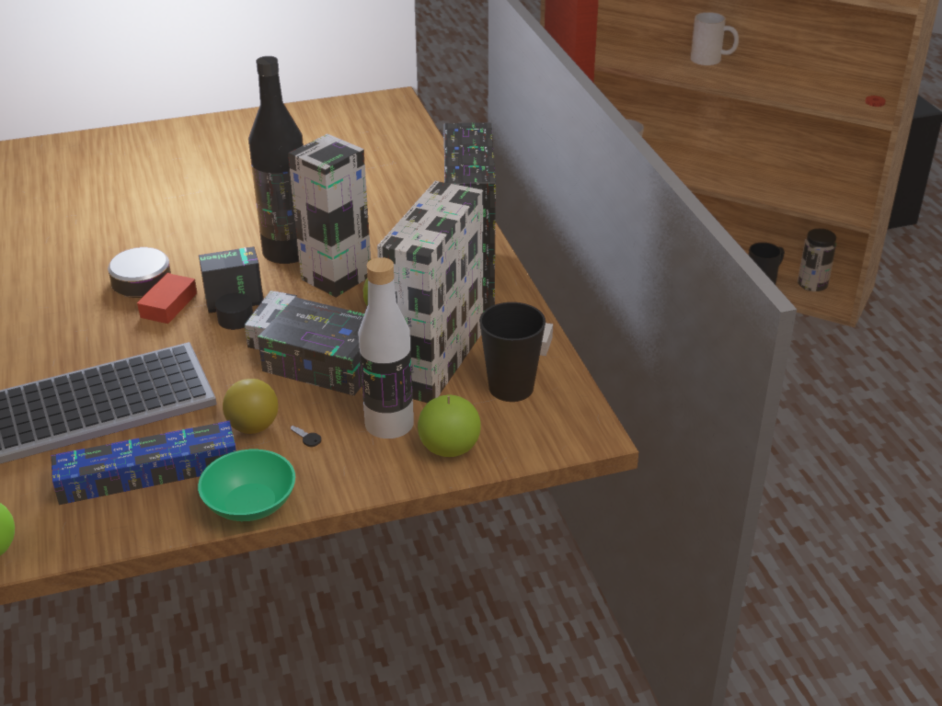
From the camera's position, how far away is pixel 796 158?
2.957 m

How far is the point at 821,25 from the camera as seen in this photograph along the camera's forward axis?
9.043ft

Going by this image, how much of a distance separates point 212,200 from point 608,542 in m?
0.888

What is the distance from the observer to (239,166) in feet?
6.759

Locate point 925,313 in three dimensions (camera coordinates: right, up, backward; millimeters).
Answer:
(1081, 93, -2952)

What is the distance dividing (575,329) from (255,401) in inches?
31.29

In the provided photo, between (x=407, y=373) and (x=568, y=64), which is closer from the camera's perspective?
(x=407, y=373)

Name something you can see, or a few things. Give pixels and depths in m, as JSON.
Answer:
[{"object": "box", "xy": [314, 346], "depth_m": 1.562}, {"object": "keyboard", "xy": [101, 401], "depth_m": 1.540}]

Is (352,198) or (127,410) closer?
(127,410)

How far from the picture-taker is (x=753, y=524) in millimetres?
1616

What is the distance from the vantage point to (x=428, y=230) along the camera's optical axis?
147.3cm

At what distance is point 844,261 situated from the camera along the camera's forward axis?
3044 millimetres

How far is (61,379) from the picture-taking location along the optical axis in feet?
5.172

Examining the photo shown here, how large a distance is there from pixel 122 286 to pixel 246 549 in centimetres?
52.4

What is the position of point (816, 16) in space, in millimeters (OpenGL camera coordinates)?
(765, 746, -2750)

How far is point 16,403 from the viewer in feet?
5.047

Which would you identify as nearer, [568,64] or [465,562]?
[568,64]

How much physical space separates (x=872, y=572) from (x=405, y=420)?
1184mm
